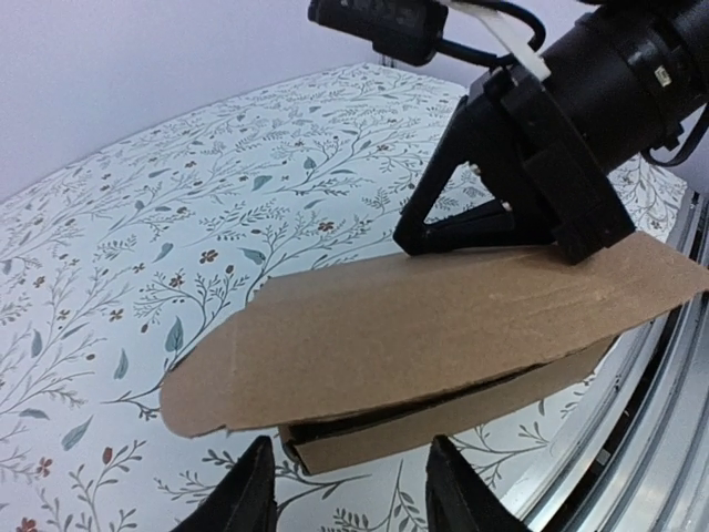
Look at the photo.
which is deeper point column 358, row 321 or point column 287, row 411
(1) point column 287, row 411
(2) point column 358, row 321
(2) point column 358, row 321
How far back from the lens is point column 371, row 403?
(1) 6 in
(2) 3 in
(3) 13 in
(2) 3 in
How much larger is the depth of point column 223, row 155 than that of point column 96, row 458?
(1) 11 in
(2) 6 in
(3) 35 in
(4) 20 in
(1) 11 in
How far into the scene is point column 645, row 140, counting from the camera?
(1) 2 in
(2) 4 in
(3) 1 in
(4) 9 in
(2) 4 in
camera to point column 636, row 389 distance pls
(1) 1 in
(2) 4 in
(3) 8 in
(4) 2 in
(3) 8 in
